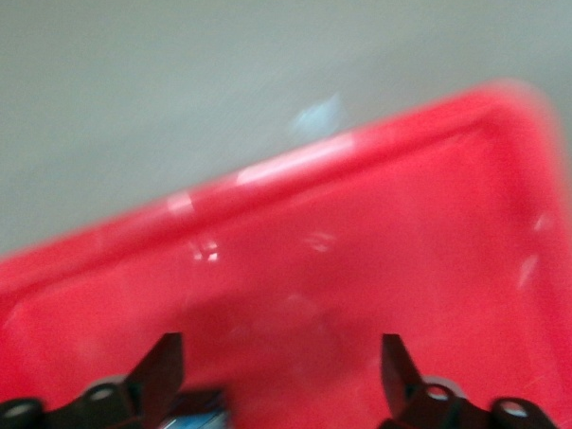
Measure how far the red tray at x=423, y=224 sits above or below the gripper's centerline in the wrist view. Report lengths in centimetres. up 4.6 cm
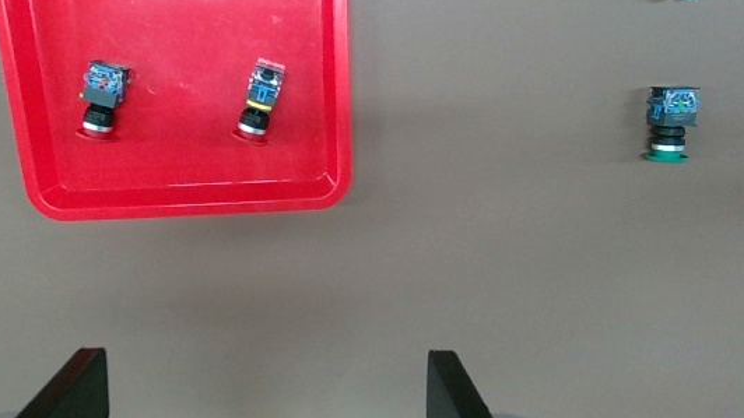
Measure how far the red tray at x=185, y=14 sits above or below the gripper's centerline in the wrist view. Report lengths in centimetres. up 16.9 cm
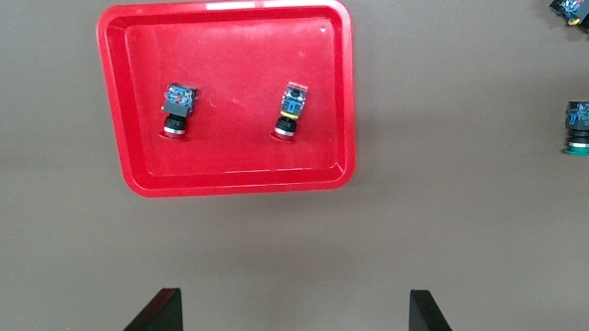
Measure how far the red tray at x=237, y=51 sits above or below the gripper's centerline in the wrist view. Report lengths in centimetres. up 16.9 cm
